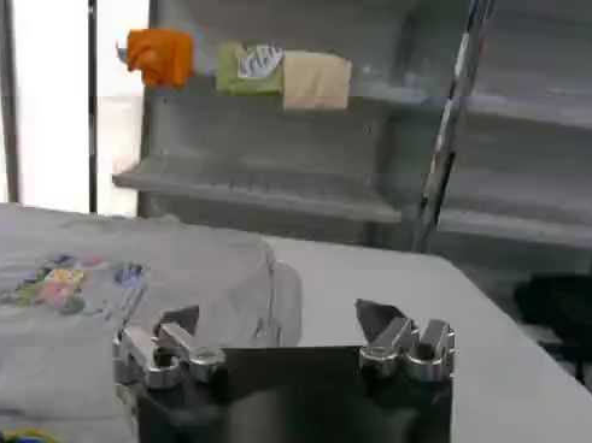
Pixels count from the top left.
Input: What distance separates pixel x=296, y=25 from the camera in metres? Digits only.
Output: 1.47
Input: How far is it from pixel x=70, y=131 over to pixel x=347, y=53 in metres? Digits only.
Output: 1.25
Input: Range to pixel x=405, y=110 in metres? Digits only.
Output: 1.39
